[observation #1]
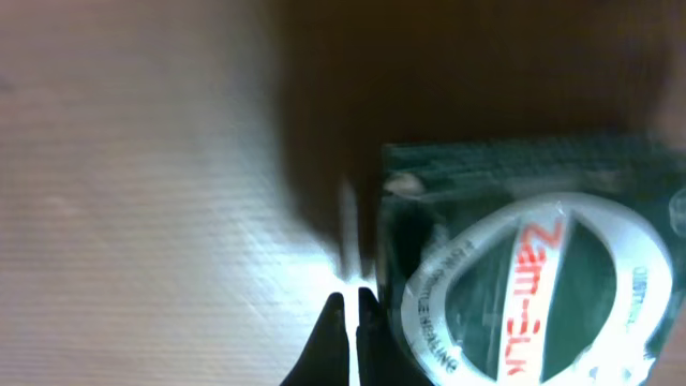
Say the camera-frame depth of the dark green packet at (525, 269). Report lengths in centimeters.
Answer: 7.7 centimetres
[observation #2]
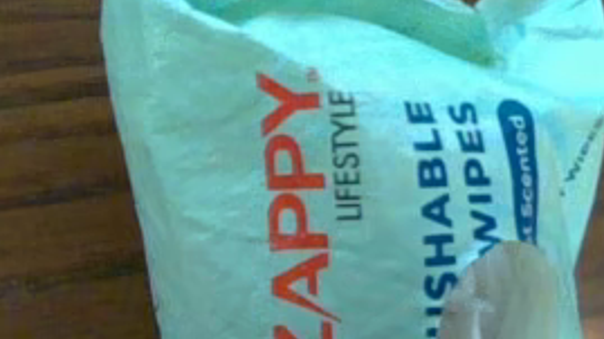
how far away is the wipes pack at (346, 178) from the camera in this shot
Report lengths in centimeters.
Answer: 8.5 centimetres
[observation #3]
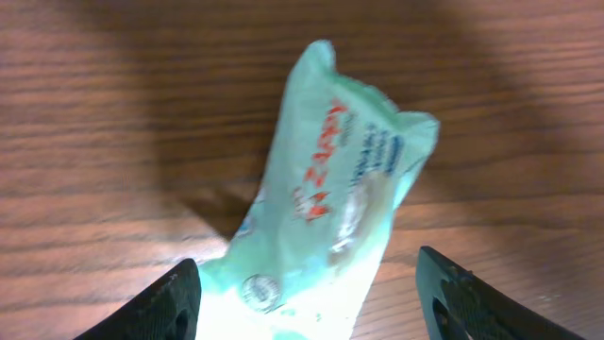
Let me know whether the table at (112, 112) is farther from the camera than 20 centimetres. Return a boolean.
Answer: false
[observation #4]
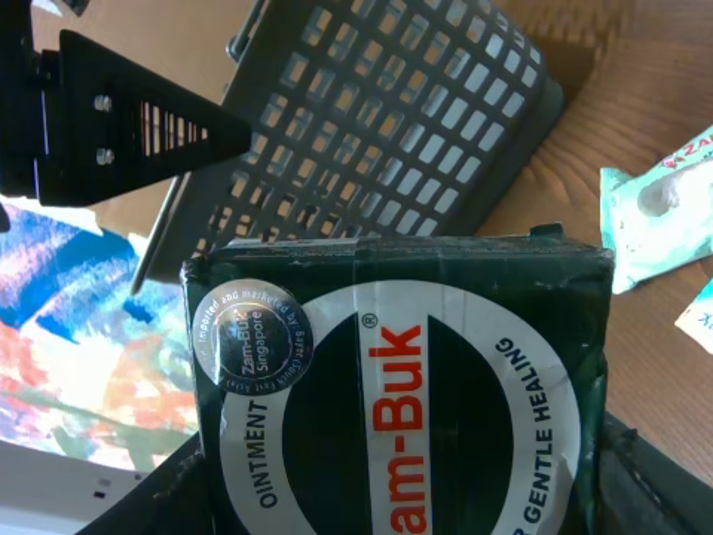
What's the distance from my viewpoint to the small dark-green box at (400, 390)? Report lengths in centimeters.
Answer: 7.2 centimetres
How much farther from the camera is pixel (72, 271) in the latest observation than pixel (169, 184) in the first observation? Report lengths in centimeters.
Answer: 80.5 centimetres
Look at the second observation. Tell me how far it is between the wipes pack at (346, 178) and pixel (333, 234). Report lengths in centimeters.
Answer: 0.7 centimetres
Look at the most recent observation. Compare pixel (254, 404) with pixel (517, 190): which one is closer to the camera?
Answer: pixel (254, 404)
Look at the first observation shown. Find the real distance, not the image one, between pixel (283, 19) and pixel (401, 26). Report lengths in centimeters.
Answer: 2.6 centimetres
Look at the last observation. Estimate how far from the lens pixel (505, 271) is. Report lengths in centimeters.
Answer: 6.8 centimetres
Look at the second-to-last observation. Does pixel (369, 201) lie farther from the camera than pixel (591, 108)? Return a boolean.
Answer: false
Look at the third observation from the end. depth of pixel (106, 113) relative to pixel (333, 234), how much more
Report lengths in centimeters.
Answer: 2.1 centimetres
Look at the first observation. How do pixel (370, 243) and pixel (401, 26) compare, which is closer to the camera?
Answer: pixel (401, 26)
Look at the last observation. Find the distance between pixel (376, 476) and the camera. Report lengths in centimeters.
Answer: 7.4 centimetres
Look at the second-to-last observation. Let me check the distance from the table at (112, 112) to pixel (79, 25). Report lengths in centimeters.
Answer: 3.7 centimetres
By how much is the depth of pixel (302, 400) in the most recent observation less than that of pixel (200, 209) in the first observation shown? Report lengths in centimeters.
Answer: 2.7 centimetres
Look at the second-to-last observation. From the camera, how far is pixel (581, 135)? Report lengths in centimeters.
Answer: 18.1 centimetres
